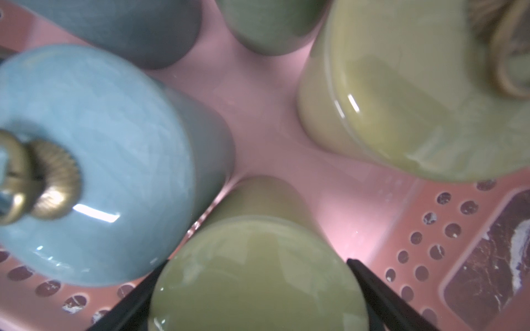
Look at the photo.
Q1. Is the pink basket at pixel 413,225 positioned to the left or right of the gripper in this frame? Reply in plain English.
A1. Relative to the gripper, the pink basket is on the right.

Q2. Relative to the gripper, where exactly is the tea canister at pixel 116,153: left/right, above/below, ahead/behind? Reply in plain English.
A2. Measured from the fingertips in the gripper frame, the tea canister at pixel 116,153 lies 4 cm left, 7 cm up and 1 cm back.

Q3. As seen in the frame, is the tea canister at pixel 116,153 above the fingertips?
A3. Yes.

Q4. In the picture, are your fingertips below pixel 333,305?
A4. No.

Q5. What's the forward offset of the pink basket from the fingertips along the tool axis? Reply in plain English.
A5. The along-axis distance from the fingertips to the pink basket works out to 4 cm.

